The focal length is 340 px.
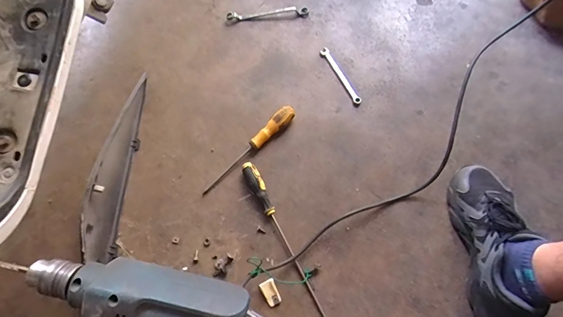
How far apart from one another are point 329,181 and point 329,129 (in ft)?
0.38

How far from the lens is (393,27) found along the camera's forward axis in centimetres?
81.8

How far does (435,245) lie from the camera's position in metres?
0.64

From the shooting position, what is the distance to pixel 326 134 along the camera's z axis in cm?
71.1

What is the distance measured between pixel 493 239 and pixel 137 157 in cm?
67.5

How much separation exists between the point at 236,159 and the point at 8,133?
37.7cm

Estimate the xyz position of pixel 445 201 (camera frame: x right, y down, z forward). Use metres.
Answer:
(0.323, 0.084, 0.661)

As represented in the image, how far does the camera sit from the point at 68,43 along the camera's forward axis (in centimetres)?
42.8

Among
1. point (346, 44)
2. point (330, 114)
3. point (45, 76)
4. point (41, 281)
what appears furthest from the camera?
point (346, 44)

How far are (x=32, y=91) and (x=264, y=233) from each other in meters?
0.42

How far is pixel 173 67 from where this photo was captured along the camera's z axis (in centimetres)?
78.5

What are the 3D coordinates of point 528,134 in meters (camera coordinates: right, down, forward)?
(0.511, -0.049, 0.695)

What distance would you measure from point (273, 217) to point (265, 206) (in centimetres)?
2.7

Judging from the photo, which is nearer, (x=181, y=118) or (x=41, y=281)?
(x=41, y=281)

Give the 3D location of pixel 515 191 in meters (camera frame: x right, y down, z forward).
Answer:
(0.463, 0.065, 0.664)

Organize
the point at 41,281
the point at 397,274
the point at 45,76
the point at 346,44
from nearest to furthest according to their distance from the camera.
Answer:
the point at 41,281 → the point at 45,76 → the point at 397,274 → the point at 346,44

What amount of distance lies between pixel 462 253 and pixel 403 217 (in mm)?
126

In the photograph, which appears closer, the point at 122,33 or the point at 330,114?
the point at 330,114

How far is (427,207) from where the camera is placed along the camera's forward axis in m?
0.66

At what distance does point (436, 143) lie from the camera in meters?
0.71

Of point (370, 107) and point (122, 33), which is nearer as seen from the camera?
point (370, 107)

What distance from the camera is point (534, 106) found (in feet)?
2.33

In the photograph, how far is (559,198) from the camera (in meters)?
0.67
